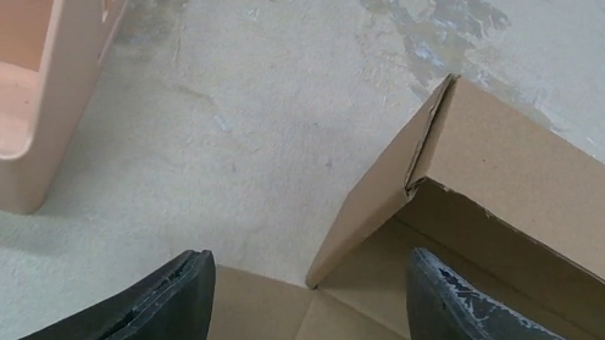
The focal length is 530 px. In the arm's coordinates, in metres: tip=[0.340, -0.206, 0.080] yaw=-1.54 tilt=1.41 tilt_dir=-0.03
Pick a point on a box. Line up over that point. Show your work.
Box: pixel (479, 191)
Spot straight below the gripper: (250, 326)
Gap right in the picture ~ 0.042 m
Gap up in the picture ~ 0.017 m
Picture right, in the arm's axes = (cos(yaw), sin(yaw)) = (cos(-1.54), sin(-1.54)) = (0.031, -1.000)
Picture up, in the arm's axes = (-sin(yaw), cos(yaw)) = (1.000, 0.031)
Move = gap right * picture right + gap up * picture up = 0.042 * (0.031, -1.000) + 0.017 * (1.000, 0.031) = (0.018, -0.041) m
Goal = tip + move = (0.340, -0.206) + (0.018, -0.041) = (0.358, -0.247) m
Length of the move = sqrt(0.018**2 + (-0.041)**2) = 0.045 m
Lined up before moving (within 0.02 m)? 0.045 >= 0.02, so no
